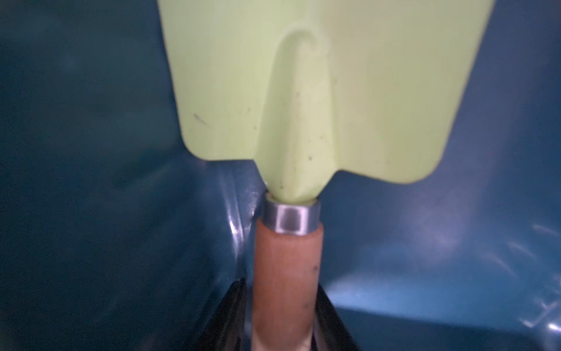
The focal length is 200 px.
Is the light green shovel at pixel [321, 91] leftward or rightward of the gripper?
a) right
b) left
a)
